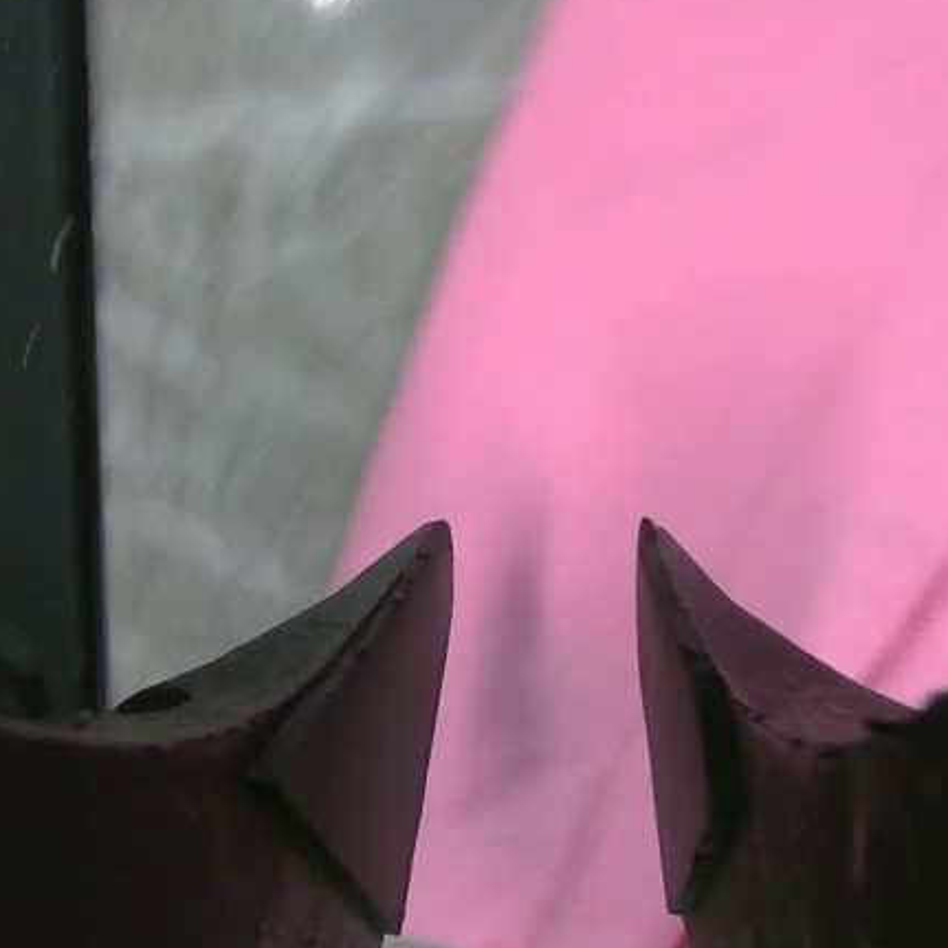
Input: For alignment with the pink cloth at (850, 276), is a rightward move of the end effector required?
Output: Yep
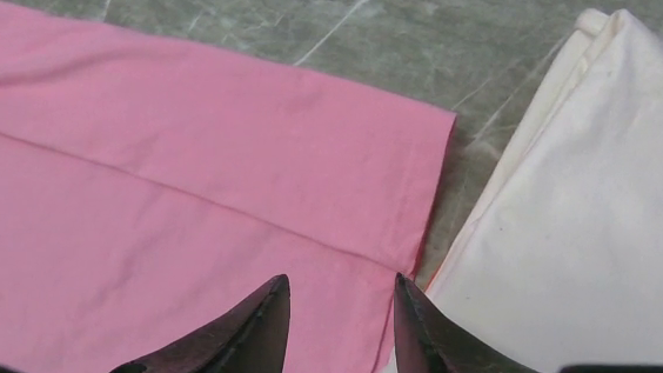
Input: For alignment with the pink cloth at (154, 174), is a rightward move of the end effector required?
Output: Nope
